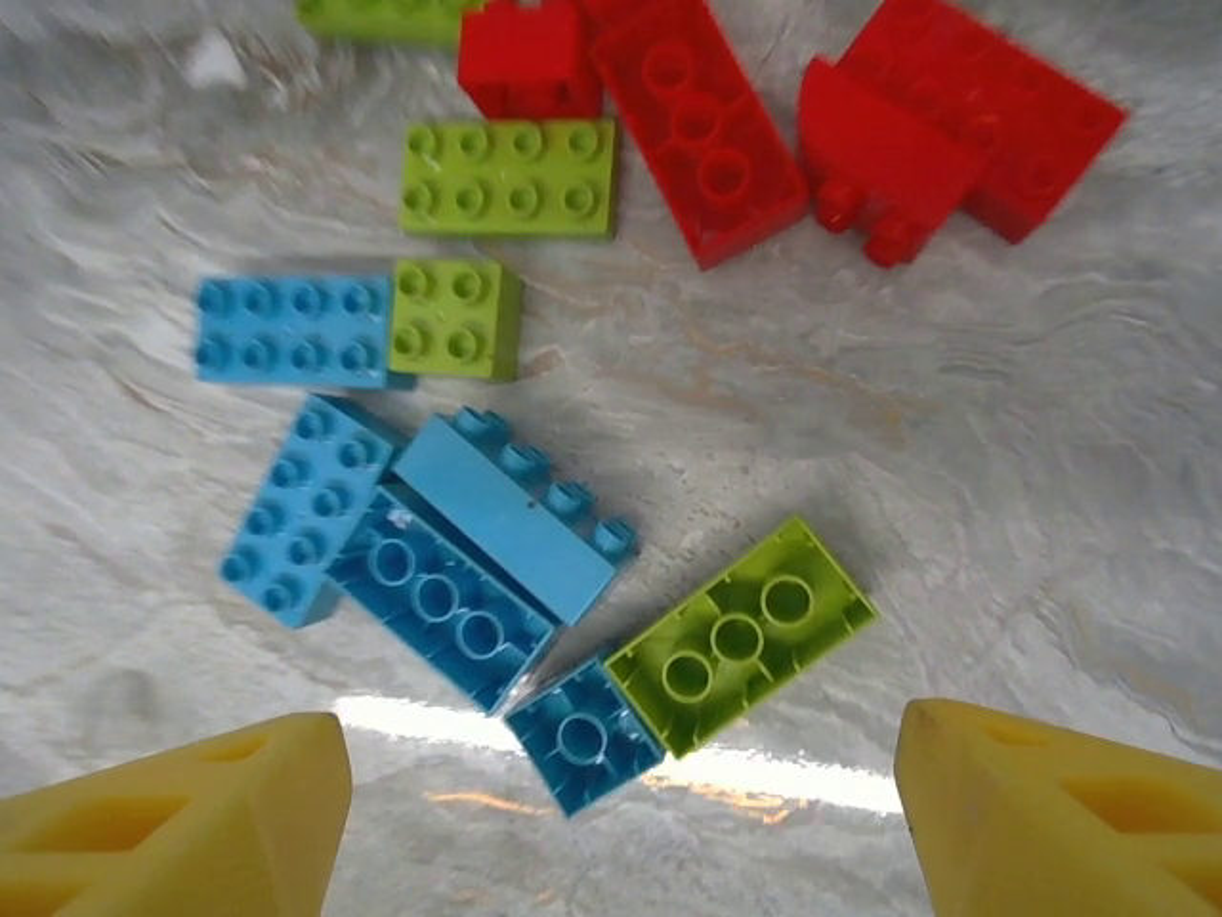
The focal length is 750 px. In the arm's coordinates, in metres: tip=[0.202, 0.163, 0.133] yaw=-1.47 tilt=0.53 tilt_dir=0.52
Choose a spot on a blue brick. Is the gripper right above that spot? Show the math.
Blue brick: pixel (489, 486)
Spot straight below the gripper: (711, 609)
Offset right in the picture ≈ -0.054 m
Offset up in the picture ≈ 0.033 m
Picture right, in the arm's axes = (cos(yaw), sin(yaw)) = (cos(-1.47), sin(-1.47)) = (0.101, -0.995)
Picture up, in the arm's axes = (-sin(yaw), cos(yaw)) = (0.995, 0.101)
Move = offset right * picture right + offset up * picture up = -0.054 * (0.101, -0.995) + 0.033 * (0.995, 0.101) = (0.027, 0.057) m
Goal = tip + move = (0.202, 0.163) + (0.027, 0.057) = (0.229, 0.220) m
Distance to move = sqrt(0.027^2 + 0.057^2) = 0.063 m
Lined up (within 0.02 m)? 0.063 >= 0.02, so no
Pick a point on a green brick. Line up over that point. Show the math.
Green brick: pixel (778, 606)
Spot straight below the gripper: (711, 609)
Offset right in the picture ≈ 0.017 m
Offset up in the picture ≈ 0.000 m
Picture right, in the arm's axes = (cos(yaw), sin(yaw)) = (cos(-1.47), sin(-1.47)) = (0.101, -0.995)
Picture up, in the arm's axes = (-sin(yaw), cos(yaw)) = (0.995, 0.101)
Move = offset right * picture right + offset up * picture up = 0.017 * (0.101, -0.995) + 0.000 * (0.995, 0.101) = (0.002, -0.017) m
Goal = tip + move = (0.202, 0.163) + (0.002, -0.017) = (0.204, 0.146) m
Distance to move = sqrt(0.002^2 + (-0.017)^2) = 0.017 m
Lined up to begin with (within 0.02 m)? 0.017 < 0.02, so yes
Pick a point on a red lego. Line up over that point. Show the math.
Red lego: pixel (524, 56)
Spot straight below the gripper: (711, 609)
Offset right in the picture ≈ -0.042 m
Offset up in the picture ≈ 0.142 m
Picture right, in the arm's axes = (cos(yaw), sin(yaw)) = (cos(-1.47), sin(-1.47)) = (0.101, -0.995)
Picture up, in the arm's axes = (-sin(yaw), cos(yaw)) = (0.995, 0.101)
Move = offset right * picture right + offset up * picture up = -0.042 * (0.101, -0.995) + 0.142 * (0.995, 0.101) = (0.137, 0.056) m
Goal = tip + move = (0.202, 0.163) + (0.137, 0.056) = (0.339, 0.219) m
Distance to move = sqrt(0.137^2 + 0.056^2) = 0.148 m
Lined up to begin with (within 0.02 m)? 0.148 >= 0.02, so no
